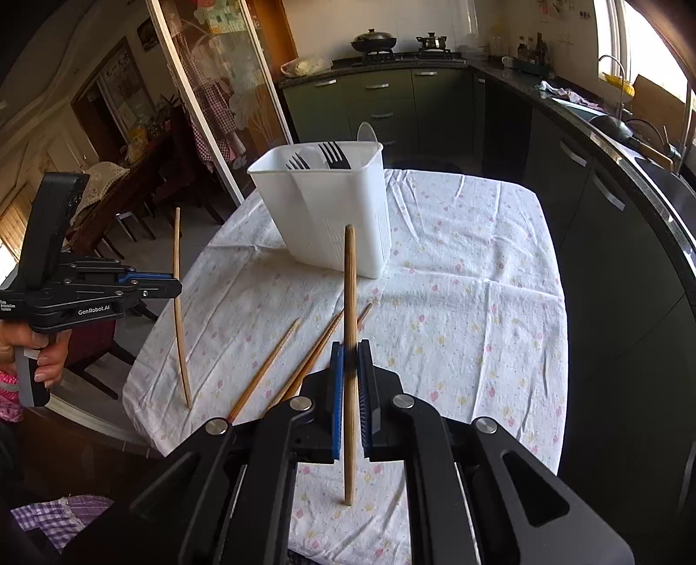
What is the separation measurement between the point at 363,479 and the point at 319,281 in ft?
0.793

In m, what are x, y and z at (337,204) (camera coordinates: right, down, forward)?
(-0.007, -0.079, 0.250)

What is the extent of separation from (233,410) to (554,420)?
0.344m

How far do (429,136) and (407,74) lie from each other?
0.492m

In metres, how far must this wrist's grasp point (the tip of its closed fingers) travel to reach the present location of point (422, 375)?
0.153

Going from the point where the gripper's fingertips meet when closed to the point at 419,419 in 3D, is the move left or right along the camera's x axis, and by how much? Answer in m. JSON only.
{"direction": "right", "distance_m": 0.021}

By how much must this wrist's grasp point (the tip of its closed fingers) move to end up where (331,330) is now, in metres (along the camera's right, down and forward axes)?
(-0.017, 0.012, 0.171)

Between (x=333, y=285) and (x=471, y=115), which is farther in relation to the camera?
(x=471, y=115)

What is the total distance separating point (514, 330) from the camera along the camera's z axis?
0.833ft

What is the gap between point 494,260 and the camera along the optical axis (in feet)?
1.027

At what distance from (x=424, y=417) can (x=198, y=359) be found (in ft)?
1.102

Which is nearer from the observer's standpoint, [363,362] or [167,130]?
[363,362]

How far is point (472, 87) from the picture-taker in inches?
47.57

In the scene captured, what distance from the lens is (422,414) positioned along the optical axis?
72 mm

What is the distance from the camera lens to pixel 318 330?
1.010 ft

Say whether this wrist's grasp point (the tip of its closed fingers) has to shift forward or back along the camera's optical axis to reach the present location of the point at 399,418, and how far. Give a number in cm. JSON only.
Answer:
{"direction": "back", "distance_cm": 5.5}

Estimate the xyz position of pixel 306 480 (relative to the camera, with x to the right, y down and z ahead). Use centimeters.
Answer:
(-3.7, 18.6, 20.7)

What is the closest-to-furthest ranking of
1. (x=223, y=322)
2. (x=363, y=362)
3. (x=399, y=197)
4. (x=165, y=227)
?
1. (x=363, y=362)
2. (x=223, y=322)
3. (x=399, y=197)
4. (x=165, y=227)

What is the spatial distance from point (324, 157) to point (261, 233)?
0.219m

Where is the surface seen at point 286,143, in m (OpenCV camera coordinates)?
(-0.414, -1.008, 1.661)

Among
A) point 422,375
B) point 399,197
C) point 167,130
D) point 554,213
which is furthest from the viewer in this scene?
point 167,130

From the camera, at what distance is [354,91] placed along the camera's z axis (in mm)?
1407

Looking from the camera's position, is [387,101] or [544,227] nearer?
[544,227]

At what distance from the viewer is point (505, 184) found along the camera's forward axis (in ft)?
1.340

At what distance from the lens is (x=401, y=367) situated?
0.261 metres

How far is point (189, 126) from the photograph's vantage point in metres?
1.224

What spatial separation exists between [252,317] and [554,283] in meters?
0.402
